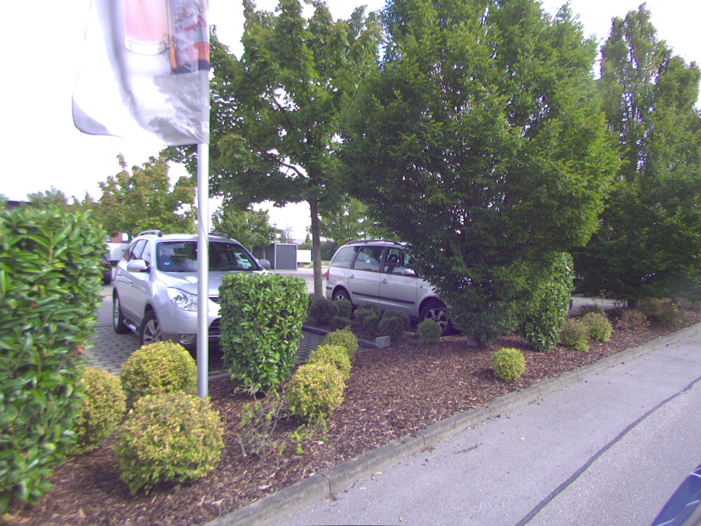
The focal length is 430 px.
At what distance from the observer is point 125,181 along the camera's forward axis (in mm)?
19016

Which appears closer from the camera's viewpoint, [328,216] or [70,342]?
[70,342]

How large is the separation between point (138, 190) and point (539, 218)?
16.1 metres

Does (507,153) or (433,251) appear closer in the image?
(507,153)

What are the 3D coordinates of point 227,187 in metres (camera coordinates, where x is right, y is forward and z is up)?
(-2.29, 8.10, 1.36)

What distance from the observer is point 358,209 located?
5.44 m

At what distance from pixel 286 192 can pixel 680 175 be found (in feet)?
24.6

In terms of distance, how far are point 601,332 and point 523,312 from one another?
94.3 inches

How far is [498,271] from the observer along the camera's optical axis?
4.97 meters

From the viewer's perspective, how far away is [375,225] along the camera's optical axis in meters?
5.70

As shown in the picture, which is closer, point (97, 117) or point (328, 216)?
point (97, 117)

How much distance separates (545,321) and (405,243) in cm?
222

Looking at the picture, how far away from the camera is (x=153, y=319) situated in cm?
558

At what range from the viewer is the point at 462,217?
5126 mm

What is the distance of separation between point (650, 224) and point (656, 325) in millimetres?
1992

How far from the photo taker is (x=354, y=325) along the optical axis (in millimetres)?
8267

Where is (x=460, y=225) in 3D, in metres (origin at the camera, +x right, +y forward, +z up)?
(1.30, 5.13, 0.43)

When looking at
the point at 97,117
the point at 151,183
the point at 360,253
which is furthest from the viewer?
the point at 151,183

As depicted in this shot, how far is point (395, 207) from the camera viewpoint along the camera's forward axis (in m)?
6.14

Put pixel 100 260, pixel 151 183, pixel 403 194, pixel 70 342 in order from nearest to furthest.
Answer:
1. pixel 100 260
2. pixel 403 194
3. pixel 70 342
4. pixel 151 183

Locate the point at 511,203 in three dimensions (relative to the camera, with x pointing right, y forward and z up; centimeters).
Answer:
(214, 572, 76)

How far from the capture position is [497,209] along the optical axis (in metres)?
4.69

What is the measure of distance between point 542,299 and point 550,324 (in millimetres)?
344
